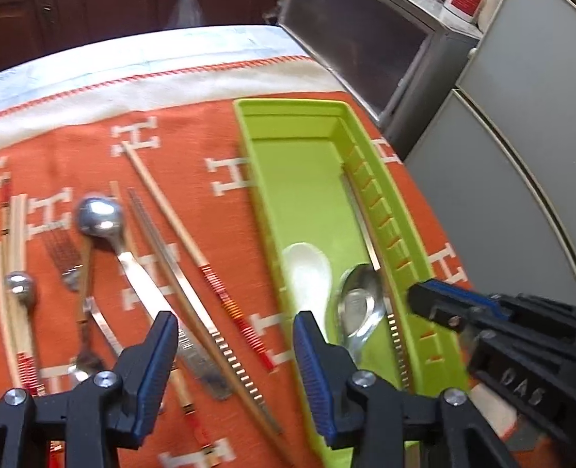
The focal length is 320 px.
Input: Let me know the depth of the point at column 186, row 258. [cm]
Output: 23.4
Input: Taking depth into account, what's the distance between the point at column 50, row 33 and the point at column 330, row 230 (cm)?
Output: 95.6
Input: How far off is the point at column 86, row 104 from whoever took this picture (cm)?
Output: 28.6
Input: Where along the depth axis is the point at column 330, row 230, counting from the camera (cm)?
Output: 27.8
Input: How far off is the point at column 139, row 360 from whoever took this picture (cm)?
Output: 8.2
